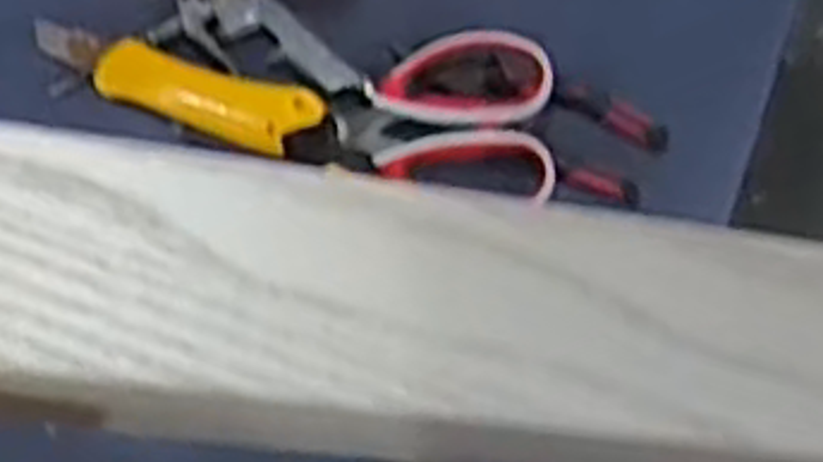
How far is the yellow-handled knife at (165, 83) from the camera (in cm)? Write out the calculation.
Edges: (36, 42), (326, 127)
Real span across the view ~ 16.4 cm
Apparent span = sqrt((326 - 36)**2 + (127 - 42)**2) = 302 px
Focal length ~ 1390 px
Distance = focal length * real span / apparent span = 1390 * 16.4 / 302 = 75.5 cm
